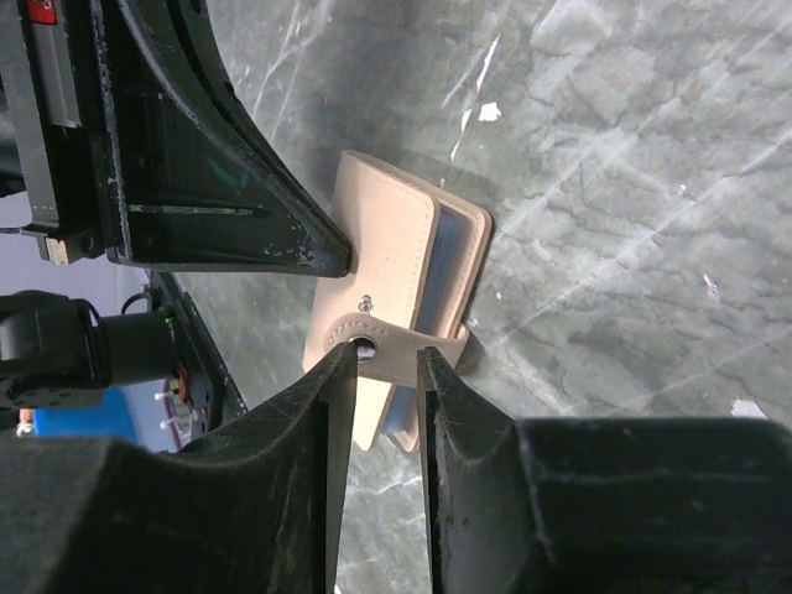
**Question:** How far left/right must the TCP travel to sit in line with the card holder seen at (386, 209)?
**Answer:** 0.4 centimeters left

**Question:** After going 8 centimeters forward, am I still short of the card holder seen at (386, 209)? (Y/N)
**Answer:** N

